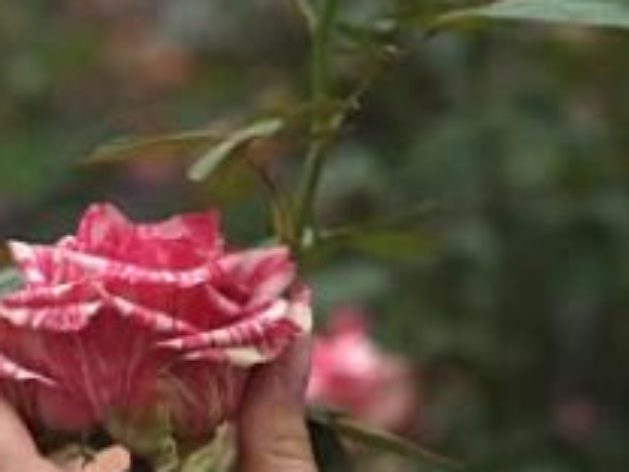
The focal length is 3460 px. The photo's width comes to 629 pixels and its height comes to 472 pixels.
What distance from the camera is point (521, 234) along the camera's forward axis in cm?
248

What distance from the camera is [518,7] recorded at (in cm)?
117

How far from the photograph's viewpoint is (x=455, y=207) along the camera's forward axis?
240cm

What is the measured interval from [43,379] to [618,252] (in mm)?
1450

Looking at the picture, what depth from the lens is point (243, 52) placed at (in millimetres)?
3159

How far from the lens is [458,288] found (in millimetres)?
2464

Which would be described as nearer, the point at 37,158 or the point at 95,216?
the point at 95,216

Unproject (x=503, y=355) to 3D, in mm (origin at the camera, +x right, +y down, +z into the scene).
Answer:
(132, 84, 2434)

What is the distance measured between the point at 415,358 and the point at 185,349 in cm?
135

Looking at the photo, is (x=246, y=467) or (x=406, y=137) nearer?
(x=246, y=467)

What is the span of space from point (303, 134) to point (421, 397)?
110 centimetres

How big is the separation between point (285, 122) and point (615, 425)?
4.26 ft

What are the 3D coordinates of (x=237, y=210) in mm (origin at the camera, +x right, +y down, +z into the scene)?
(-51, -17, 2311)

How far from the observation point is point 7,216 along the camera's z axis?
9.76 feet

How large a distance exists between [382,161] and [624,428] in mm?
252

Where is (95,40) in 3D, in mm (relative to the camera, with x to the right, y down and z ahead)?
(-214, -191, 3378)

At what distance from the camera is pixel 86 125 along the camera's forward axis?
336 cm

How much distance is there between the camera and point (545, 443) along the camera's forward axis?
238 centimetres

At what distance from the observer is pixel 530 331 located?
8.09 feet

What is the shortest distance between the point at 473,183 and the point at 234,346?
141cm

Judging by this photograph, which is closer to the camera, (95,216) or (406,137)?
(95,216)
